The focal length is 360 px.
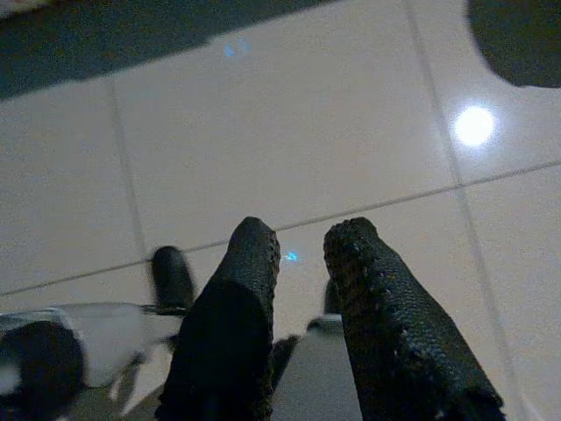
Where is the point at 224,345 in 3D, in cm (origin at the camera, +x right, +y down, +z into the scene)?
(-1.0, 2.4, 6.0)

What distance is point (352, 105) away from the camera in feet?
2.090

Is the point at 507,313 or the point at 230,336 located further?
the point at 507,313

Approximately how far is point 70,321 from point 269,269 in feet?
1.082

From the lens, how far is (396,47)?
63.6 centimetres

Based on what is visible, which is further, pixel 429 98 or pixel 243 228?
pixel 429 98

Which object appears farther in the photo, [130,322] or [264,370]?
[130,322]

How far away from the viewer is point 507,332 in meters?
0.571

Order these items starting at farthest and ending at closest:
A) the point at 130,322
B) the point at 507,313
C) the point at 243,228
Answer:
the point at 507,313 > the point at 130,322 > the point at 243,228

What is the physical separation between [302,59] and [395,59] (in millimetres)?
170

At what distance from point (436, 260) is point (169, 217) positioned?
48.2 centimetres

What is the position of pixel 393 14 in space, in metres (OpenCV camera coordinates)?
(0.206, -0.350, 0.640)

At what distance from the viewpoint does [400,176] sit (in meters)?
0.617

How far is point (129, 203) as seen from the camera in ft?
2.128

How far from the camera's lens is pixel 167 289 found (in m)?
0.609

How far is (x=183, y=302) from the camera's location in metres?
0.604

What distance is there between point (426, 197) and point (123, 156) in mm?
563

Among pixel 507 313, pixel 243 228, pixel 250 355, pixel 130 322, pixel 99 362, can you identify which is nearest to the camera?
pixel 250 355

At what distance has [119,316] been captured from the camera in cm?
37.7

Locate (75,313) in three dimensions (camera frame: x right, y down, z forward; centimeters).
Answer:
(-20.2, 10.8, 33.8)

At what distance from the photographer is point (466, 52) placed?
627 mm

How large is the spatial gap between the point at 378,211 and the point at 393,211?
0.026m

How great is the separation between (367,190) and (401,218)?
0.077m
